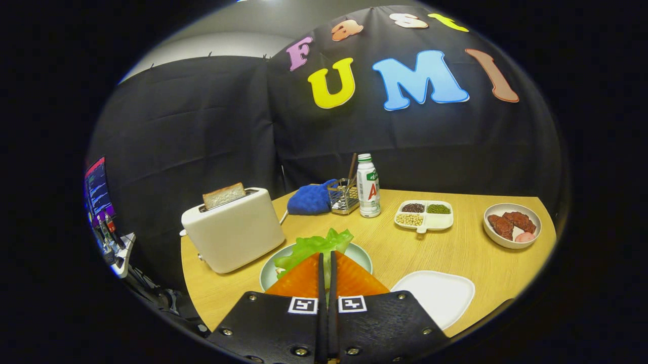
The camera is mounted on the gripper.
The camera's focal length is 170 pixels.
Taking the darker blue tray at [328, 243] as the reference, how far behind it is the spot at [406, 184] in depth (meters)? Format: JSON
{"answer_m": null}
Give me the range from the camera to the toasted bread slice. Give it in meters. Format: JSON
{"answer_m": 0.338}
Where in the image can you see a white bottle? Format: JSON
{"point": [368, 186]}
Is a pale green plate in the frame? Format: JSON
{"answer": true}
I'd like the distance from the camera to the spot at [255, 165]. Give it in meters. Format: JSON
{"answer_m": 1.101}
